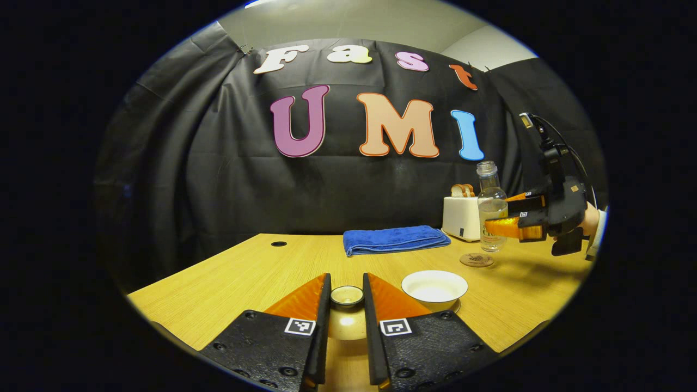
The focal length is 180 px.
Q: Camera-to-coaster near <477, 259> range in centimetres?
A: 29.9 centimeters
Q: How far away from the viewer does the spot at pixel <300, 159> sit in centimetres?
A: 63.3 centimeters
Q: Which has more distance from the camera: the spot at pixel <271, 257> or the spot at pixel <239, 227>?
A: The spot at pixel <239, 227>
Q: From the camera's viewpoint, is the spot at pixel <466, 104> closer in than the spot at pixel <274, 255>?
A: Nope
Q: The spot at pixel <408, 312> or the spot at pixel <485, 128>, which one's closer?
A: The spot at pixel <408, 312>
